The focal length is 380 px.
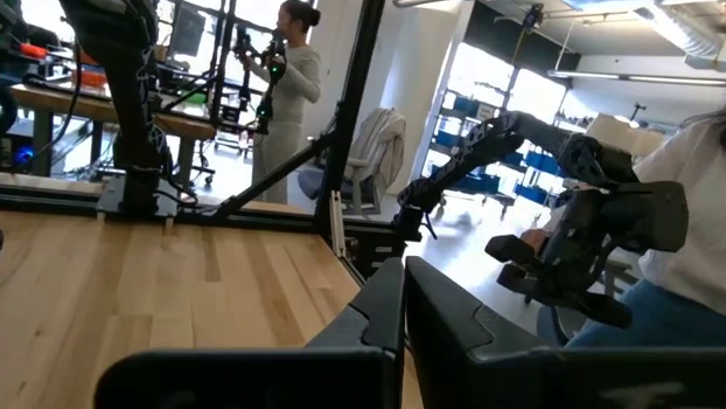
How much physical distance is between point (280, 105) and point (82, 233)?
1.61m

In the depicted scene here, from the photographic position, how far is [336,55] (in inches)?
148.95

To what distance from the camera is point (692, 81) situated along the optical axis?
14.650 feet

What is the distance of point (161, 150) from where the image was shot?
26.69 inches

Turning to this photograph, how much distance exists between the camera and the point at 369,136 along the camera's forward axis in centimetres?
278.9

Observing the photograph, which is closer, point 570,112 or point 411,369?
point 411,369

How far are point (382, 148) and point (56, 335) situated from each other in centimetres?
253.4

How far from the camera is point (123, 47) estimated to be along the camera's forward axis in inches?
18.42

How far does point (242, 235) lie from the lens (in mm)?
758

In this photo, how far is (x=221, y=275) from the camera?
0.59 meters

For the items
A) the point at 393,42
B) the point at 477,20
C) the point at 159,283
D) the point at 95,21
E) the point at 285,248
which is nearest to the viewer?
the point at 95,21

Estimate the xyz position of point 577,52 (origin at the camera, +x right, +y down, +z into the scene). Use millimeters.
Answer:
(2989, -2127, 5212)

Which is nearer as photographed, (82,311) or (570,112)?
(82,311)

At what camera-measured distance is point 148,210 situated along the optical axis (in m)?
0.70

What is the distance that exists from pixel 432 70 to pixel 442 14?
2.059ft

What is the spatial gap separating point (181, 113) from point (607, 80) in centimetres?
540.4

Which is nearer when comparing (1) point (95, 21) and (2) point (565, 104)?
(1) point (95, 21)

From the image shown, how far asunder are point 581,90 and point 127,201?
598.8cm

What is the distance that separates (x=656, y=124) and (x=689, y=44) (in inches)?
40.26

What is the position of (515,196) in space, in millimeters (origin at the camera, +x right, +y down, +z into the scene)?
(1925, -96, 4747)

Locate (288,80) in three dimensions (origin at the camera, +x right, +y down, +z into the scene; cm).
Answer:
(-40.0, -67.1, 204.8)

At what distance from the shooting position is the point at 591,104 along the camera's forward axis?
520.6 cm

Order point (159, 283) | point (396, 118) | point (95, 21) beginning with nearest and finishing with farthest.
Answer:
point (95, 21) < point (159, 283) < point (396, 118)
